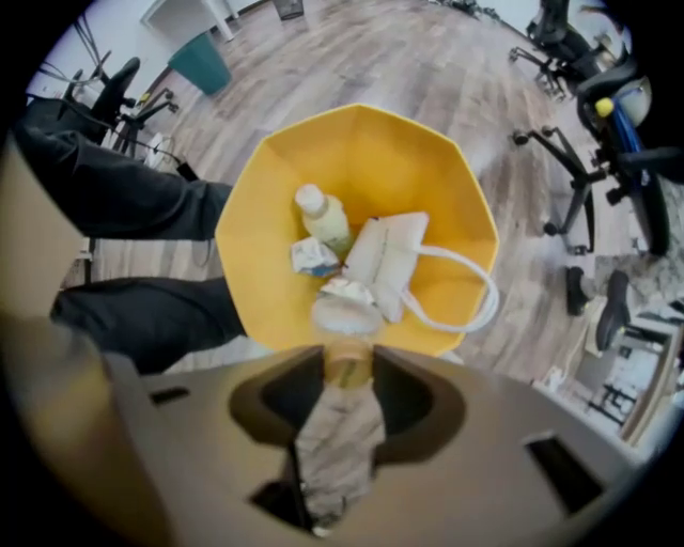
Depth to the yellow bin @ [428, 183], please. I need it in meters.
Approx. 0.149 m.
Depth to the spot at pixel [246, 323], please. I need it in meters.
Approx. 0.108 m.
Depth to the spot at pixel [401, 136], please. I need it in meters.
Approx. 0.119 m.
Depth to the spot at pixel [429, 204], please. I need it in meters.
Approx. 0.164 m.
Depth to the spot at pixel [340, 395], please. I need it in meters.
Approx. 0.415 m.
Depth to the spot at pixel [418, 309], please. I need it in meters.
Approx. 0.142 m.
